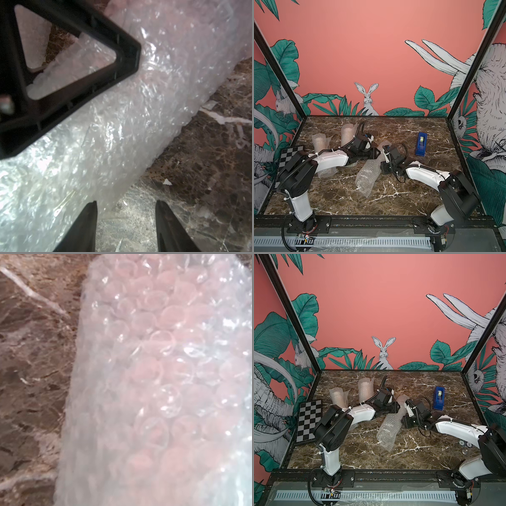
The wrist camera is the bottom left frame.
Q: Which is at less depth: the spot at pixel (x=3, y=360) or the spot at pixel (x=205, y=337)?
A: the spot at pixel (x=205, y=337)
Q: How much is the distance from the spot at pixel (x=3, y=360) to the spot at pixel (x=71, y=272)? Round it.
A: approximately 2in
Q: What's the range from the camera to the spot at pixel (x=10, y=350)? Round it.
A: approximately 6in
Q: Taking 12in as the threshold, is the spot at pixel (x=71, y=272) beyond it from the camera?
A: no
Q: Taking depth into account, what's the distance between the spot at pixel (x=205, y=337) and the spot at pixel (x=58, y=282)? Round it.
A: approximately 3in
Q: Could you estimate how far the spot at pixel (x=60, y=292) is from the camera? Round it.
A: approximately 6in
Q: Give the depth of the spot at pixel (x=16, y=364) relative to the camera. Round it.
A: approximately 6in
